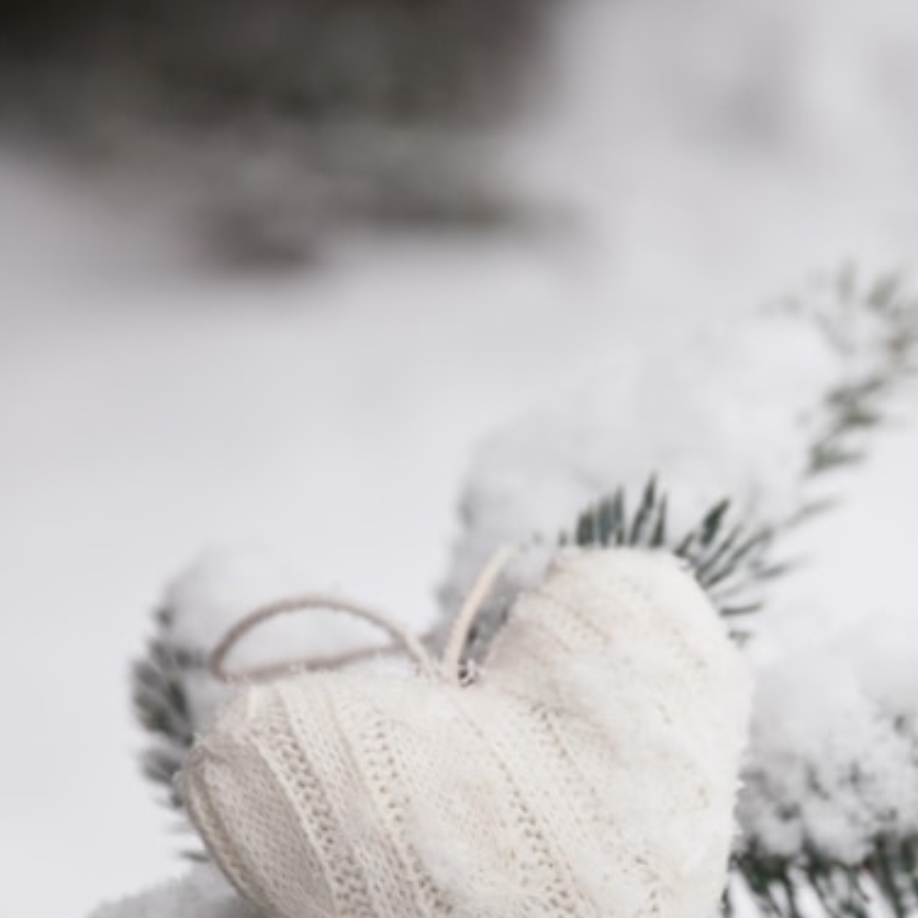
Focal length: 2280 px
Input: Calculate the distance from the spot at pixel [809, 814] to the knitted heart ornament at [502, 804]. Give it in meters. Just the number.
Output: 0.061
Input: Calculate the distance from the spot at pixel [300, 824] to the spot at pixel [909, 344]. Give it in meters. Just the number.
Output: 0.200
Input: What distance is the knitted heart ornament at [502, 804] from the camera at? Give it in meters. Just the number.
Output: 0.384
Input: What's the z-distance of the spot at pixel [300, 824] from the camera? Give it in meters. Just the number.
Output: 0.377
